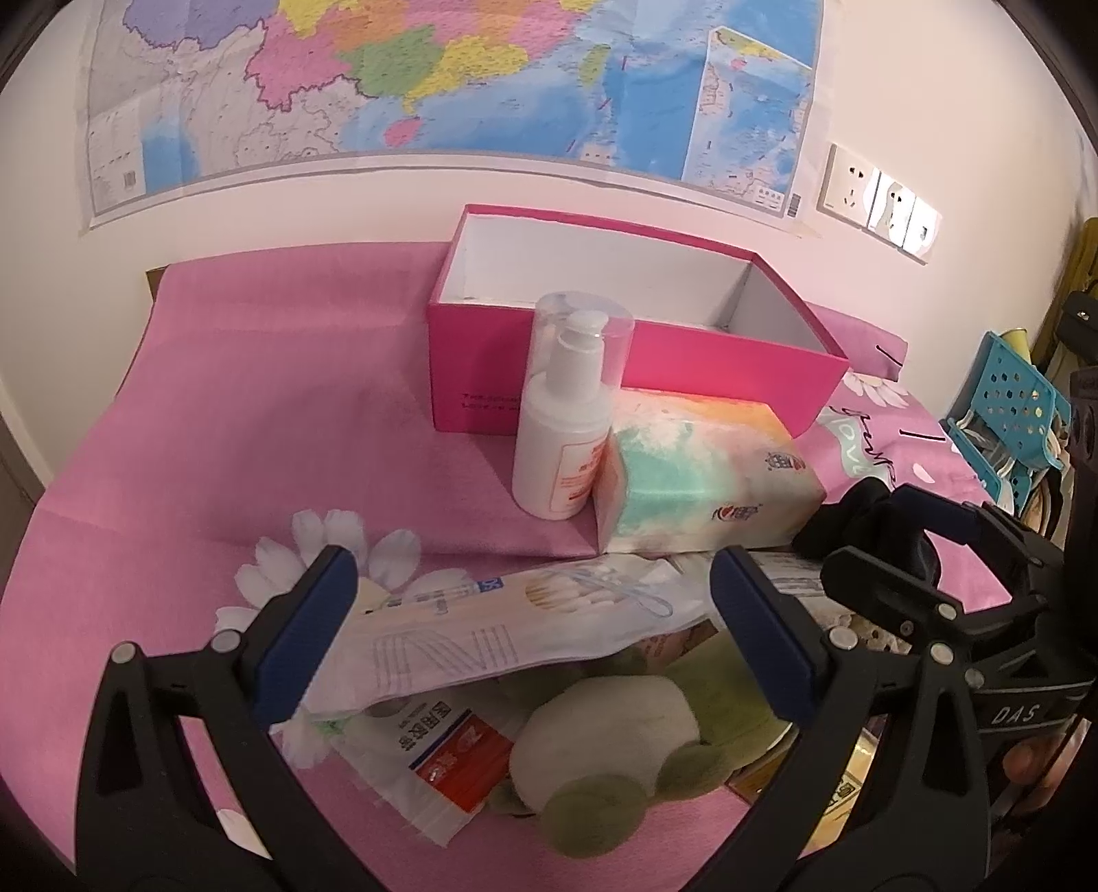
Please state where the green plush toy is relative to the camera as three numbers (x, y, z) in mm, using axes x right, y up, z backward. 24, -95, -102
Relative to the camera, where is the white bottle? Axes are x right, y up, z backward; units are mm. 15, 13, -184
